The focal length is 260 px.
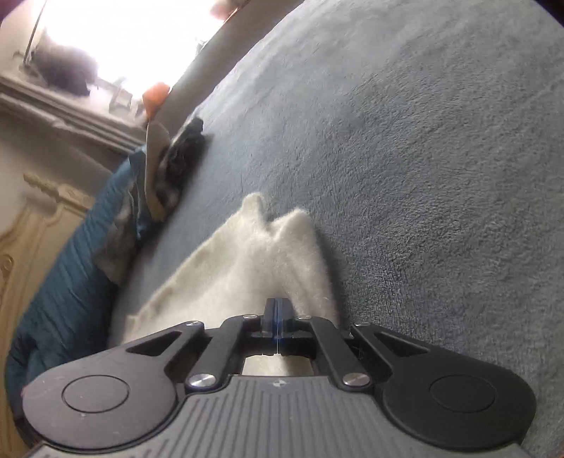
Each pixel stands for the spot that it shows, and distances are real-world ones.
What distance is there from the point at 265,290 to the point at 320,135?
6.08 inches

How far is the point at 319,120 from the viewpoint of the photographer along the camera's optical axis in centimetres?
24.7

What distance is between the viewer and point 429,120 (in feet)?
0.490

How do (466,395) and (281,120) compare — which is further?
(281,120)

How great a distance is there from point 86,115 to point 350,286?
197.3 centimetres

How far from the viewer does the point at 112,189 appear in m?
0.889

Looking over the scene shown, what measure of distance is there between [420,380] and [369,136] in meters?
0.184

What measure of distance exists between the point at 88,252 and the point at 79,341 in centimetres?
32.4

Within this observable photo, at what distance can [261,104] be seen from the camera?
38.9 centimetres

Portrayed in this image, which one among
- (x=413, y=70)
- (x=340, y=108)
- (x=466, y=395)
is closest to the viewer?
(x=466, y=395)

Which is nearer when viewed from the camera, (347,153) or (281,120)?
(347,153)

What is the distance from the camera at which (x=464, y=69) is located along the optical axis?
0.433 feet

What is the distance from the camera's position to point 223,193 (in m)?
0.353

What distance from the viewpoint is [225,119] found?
0.512 meters

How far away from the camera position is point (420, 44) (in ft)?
0.564

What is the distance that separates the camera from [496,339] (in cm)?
8.4

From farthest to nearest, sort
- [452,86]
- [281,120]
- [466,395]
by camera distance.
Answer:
1. [281,120]
2. [452,86]
3. [466,395]

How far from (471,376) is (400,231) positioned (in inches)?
4.28

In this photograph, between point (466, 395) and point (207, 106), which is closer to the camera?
point (466, 395)

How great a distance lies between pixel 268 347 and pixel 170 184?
0.530m

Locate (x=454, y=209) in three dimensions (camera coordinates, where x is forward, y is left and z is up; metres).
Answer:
(0.122, -0.097, 0.018)

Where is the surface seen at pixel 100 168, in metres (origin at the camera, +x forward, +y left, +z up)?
(1.547, 1.316, 0.540)

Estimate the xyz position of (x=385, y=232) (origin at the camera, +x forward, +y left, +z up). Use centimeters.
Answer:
(15.3, -6.5, 0.6)
